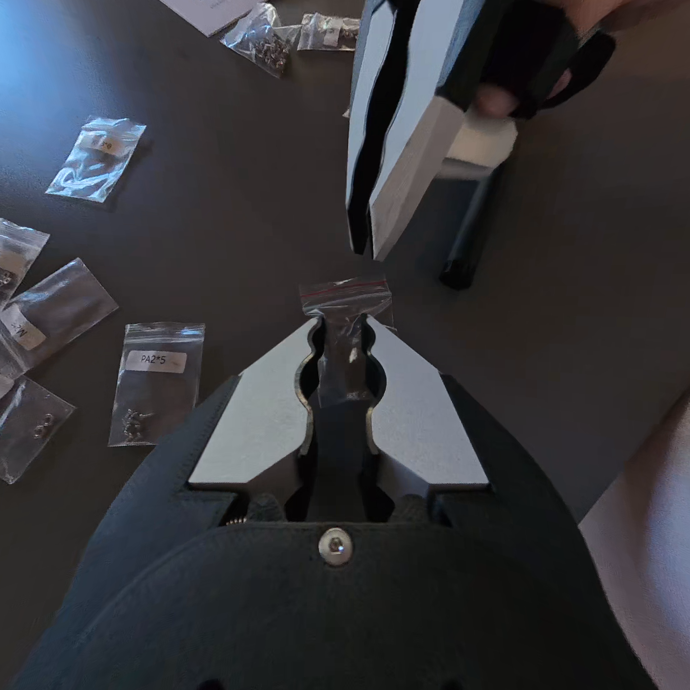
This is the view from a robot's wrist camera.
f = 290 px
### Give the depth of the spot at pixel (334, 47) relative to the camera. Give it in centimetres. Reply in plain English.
Around 21.3 centimetres.

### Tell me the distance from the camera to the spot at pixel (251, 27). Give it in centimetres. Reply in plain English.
The depth is 20.6 centimetres.

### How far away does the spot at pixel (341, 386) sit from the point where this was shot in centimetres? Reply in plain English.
Somewhere near 14.6 centimetres.

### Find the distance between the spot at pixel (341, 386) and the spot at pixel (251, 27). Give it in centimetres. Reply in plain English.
approx 26.2 centimetres

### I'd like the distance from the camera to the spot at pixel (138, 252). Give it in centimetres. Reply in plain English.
Its depth is about 16.6 centimetres.

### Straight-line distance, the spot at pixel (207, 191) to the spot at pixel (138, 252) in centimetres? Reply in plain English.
Estimated: 5.5 centimetres.

